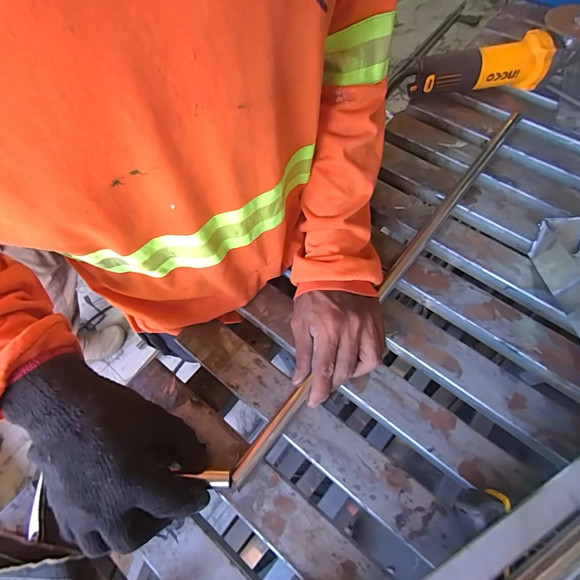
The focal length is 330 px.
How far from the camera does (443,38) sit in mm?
2145

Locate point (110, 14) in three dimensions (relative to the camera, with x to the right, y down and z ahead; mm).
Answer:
(-74, -114, 136)

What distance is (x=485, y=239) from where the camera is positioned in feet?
1.403

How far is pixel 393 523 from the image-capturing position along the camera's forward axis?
0.295m

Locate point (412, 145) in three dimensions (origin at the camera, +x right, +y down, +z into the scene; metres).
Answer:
(0.194, -0.229, 0.523)

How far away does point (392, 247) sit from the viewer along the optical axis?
434mm

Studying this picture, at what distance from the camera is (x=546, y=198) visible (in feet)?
1.496

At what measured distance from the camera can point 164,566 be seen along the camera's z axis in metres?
0.284

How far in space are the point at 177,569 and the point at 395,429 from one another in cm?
23.2

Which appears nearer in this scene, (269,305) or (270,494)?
(270,494)

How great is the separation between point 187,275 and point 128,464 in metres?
0.165

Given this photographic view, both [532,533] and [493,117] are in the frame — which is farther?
[493,117]

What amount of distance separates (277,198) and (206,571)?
1.073 ft

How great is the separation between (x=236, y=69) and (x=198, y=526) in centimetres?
35.8

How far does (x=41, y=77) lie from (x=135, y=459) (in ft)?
0.792

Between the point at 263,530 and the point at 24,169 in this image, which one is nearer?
the point at 24,169

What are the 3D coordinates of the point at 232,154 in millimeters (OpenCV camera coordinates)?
(-39, -92, 224)

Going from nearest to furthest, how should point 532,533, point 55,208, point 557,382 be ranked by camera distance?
point 55,208 → point 532,533 → point 557,382

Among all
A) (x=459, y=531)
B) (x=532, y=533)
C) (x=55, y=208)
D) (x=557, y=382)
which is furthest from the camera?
(x=557, y=382)

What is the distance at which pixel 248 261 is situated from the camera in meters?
0.340

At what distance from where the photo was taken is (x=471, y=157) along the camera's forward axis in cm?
49.1

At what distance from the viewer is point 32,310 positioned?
0.278 m

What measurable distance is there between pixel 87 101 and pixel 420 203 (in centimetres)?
41.7
